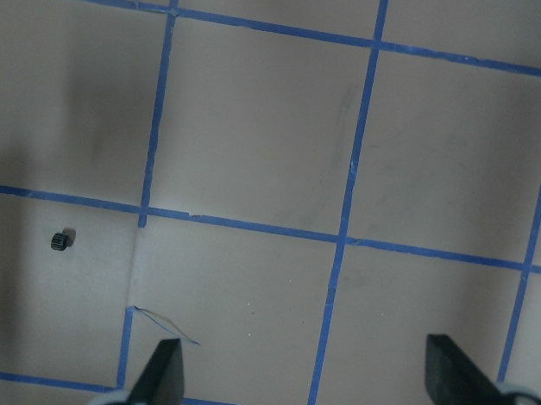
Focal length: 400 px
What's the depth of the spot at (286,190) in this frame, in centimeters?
49.1 cm
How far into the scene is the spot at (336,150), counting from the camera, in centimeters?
48.7 cm
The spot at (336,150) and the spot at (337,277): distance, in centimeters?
15.8 cm
